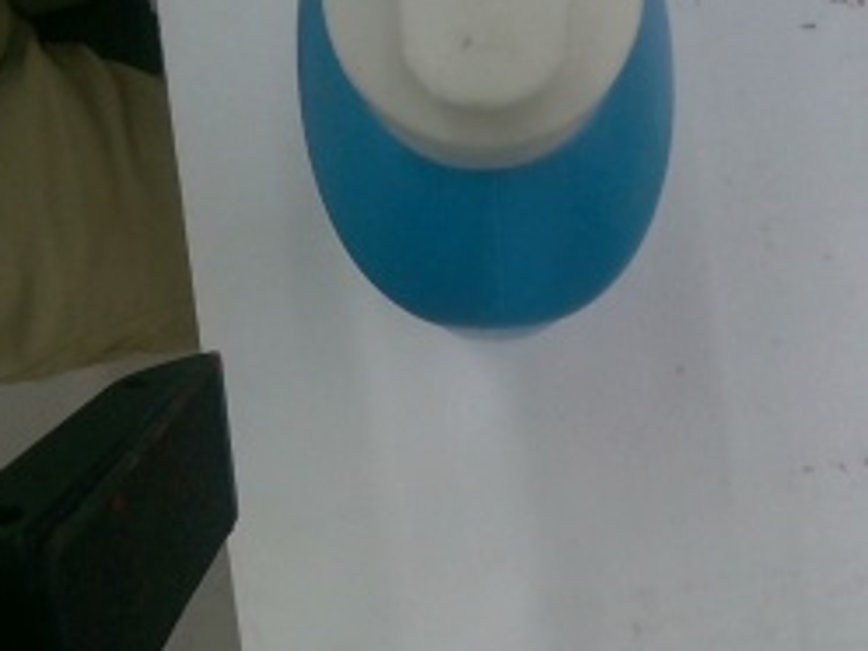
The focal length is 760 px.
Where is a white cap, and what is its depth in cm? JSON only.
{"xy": [481, 12], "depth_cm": 6.6}
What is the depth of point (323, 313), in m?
0.267
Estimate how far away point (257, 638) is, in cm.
27.0
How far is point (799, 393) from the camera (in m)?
0.266
